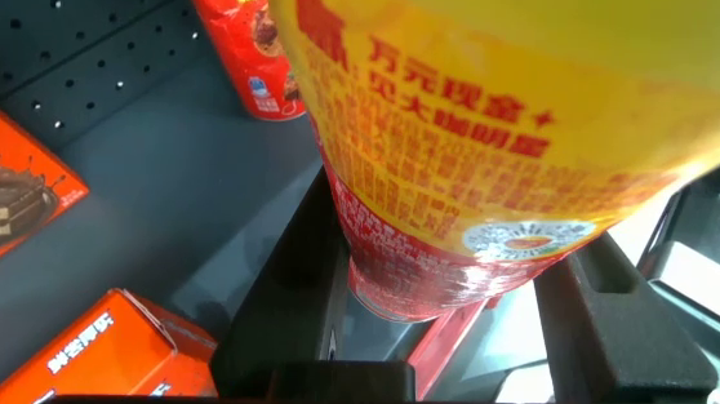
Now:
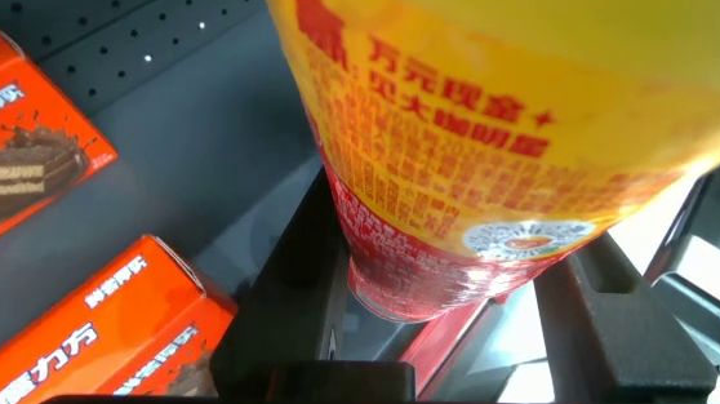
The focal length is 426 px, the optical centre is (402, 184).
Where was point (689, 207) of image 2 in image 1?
[671, 212]
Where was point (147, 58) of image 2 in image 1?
[120, 85]
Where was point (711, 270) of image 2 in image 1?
[694, 275]
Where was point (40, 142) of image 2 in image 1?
[3, 185]
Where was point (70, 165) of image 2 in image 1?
[38, 205]
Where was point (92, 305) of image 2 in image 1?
[55, 370]
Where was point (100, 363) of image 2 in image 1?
out of view
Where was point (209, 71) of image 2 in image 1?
[182, 98]
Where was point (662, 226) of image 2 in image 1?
[646, 233]
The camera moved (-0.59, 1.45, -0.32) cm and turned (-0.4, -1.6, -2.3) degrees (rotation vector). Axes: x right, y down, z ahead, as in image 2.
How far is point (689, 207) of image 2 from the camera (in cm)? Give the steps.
In image 1: (671, 212)
Lens distortion: small
With the camera's turn undone = (671, 212) rotated by (0.4, 1.6, 2.3) degrees = (686, 221)
Shift in y = 221 - 207 = 14 px
Pixels from centre = 221 - 184 = 37 px
Depth = (focal length * move down - pixels from centre * move ahead) / shift = (426 * 1.45 - 37 * (-0.32)) / 14 = (617.7 - (-11.84)) / 14 = 629.54 / 14 = 45.0 cm
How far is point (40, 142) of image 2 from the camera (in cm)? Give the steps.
In image 1: (3, 185)
Lens distortion: small
With the camera's turn undone = (3, 185) rotated by (0.4, 1.6, 2.3) degrees = (25, 167)
Shift in y = 167 - 142 = 25 px
Pixels from centre = 167 - 184 = -17 px
Depth = (focal length * move down - pixels from centre * move ahead) / shift = (426 * 1.45 - (-17) * (-0.32)) / 25 = (617.7 - 5.44) / 25 = 612.26 / 25 = 24.5 cm
